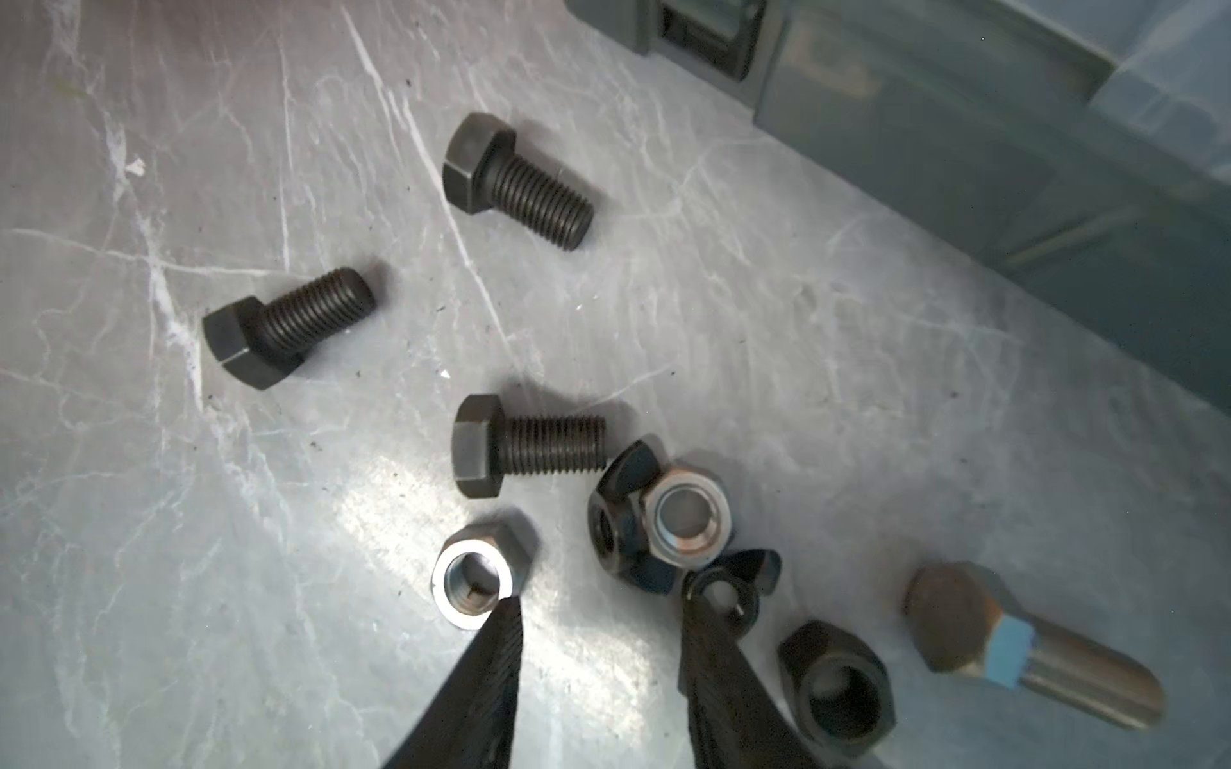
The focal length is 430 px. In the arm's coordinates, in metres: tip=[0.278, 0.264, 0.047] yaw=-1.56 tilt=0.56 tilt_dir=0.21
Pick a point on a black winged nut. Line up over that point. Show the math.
Black winged nut: at (616, 526)
Going straight down, the gripper lands at: (608, 577)
Offset right in the image ≈ 0.003 m
Offset up in the image ≈ 0.014 m
Image right, in the arm's axes = (cos(yaw), sin(yaw)) = (cos(-1.56), sin(-1.56)) = (0.011, -1.000)
Image up, in the arm's axes = (-sin(yaw), cos(yaw)) = (1.000, 0.011)
Move = offset right * image right + offset up * image up = 0.003 * (0.011, -1.000) + 0.014 * (1.000, 0.011) = (0.014, -0.003) m
Target = tip + move = (0.278, 0.264) + (0.014, -0.003) = (0.292, 0.261) m
Distance to move = sqrt(0.014^2 + (-0.003)^2) = 0.014 m
Already lined up (within 0.02 m)? 0.014 < 0.02, so yes
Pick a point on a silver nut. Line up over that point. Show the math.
Silver nut: at (476, 575)
Going straight down, the gripper lands at: (608, 577)
Offset right in the image ≈ -0.041 m
Offset up in the image ≈ -0.004 m
Image right, in the arm's axes = (cos(yaw), sin(yaw)) = (cos(-1.56), sin(-1.56)) = (0.011, -1.000)
Image up, in the arm's axes = (-sin(yaw), cos(yaw)) = (1.000, 0.011)
Move = offset right * image right + offset up * image up = -0.041 * (0.011, -1.000) + (-0.004) * (1.000, 0.011) = (-0.004, 0.041) m
Target = tip + move = (0.278, 0.264) + (-0.004, 0.041) = (0.274, 0.305) m
Distance to move = sqrt((-0.004)^2 + 0.041^2) = 0.041 m
Already lined up (within 0.02 m)? 0.041 >= 0.02, so no
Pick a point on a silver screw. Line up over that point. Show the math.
Silver screw: at (1026, 639)
Going straight down, the gripper lands at: (608, 577)
Offset right in the image ≈ 0.093 m
Offset up in the image ≈ -0.005 m
Image right, in the arm's axes = (cos(yaw), sin(yaw)) = (cos(-1.56), sin(-1.56)) = (0.011, -1.000)
Image up, in the arm's axes = (-sin(yaw), cos(yaw)) = (1.000, 0.011)
Move = offset right * image right + offset up * image up = 0.093 * (0.011, -1.000) + (-0.005) * (1.000, 0.011) = (-0.004, -0.093) m
Target = tip + move = (0.278, 0.264) + (-0.004, -0.093) = (0.274, 0.171) m
Distance to move = sqrt((-0.004)^2 + (-0.093)^2) = 0.093 m
Already lined up (within 0.02 m)? 0.093 >= 0.02, so no
